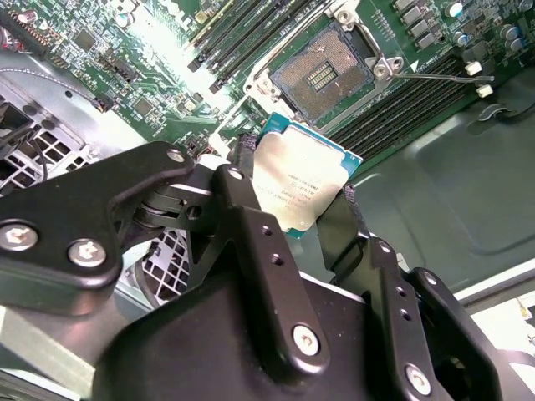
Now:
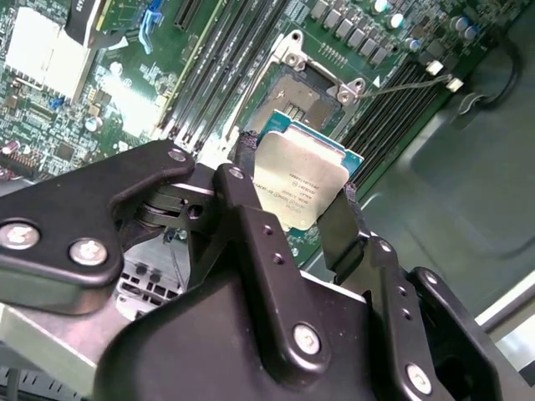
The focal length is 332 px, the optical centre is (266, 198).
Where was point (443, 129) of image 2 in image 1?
[457, 130]
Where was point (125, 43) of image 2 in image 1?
out of view
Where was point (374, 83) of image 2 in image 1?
[412, 66]
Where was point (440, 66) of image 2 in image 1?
[479, 68]
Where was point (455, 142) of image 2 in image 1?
[466, 145]
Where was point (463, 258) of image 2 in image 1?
[446, 247]
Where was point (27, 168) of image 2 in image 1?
[39, 45]
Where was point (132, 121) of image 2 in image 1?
[165, 30]
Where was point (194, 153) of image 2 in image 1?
[219, 82]
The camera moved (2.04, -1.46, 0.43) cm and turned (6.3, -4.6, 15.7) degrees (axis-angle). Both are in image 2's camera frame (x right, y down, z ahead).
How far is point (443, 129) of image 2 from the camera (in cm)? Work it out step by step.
In image 1: (457, 130)
Lens distortion: small
With the camera's turn undone = (457, 130) rotated by (-6.3, 4.6, -15.7) degrees = (467, 111)
Shift in x = 467 - 443 = 24 px
Pixels from centre = 467 - 266 = 201 px
Depth = (focal length * move right - pixels from centre * move ahead) / shift = (332 * 2.04 - 201 * 0.43) / 24 = (677.28 - 86.43) / 24 = 590.85 / 24 = 24.6 cm
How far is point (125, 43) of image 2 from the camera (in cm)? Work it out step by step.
In image 1: out of view, so can't triangulate
Depth by eye ≈ 21.8 cm
